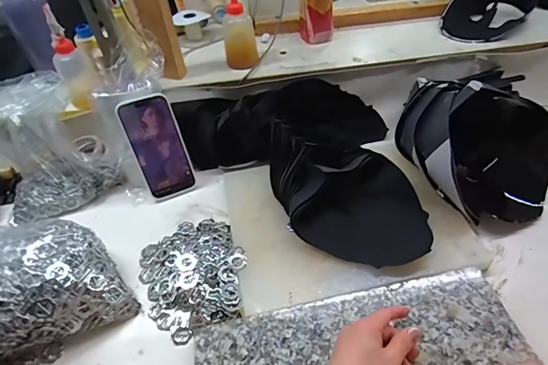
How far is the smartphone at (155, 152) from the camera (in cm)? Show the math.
Edge pixels: (139, 99), (177, 194)
Real span across the line of sight ≈ 16.8 cm
Apparent span = sqrt((177 - 139)^2 + (194 - 99)^2) = 102 px
Focal length ≈ 380 px
Distance = focal length * real span / apparent span = 380 * 16.8 / 102 = 62.6 cm
